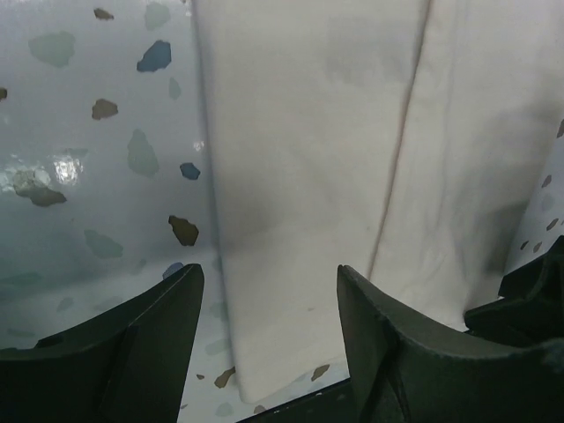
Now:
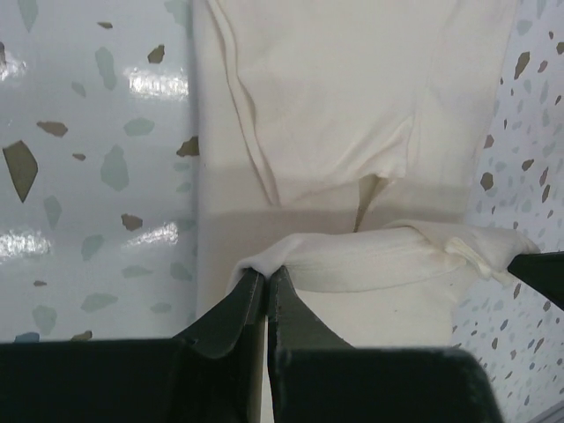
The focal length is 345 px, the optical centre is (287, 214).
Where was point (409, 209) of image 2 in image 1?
out of view
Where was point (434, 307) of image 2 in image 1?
out of view
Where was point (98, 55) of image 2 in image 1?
out of view
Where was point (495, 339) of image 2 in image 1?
out of view
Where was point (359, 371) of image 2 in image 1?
on the gripper
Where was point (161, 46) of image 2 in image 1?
out of view
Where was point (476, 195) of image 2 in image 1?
out of view
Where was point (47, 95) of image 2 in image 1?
out of view
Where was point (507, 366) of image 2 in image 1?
out of view
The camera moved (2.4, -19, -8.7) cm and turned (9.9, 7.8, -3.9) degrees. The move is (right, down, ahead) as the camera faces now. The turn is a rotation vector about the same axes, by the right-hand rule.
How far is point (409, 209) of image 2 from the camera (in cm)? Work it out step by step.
Match in image 1: out of view, so can't triangulate
Estimated depth ≈ 26.2 cm
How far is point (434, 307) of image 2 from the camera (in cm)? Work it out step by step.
Match in image 1: out of view, so can't triangulate
Estimated depth ≈ 30.1 cm
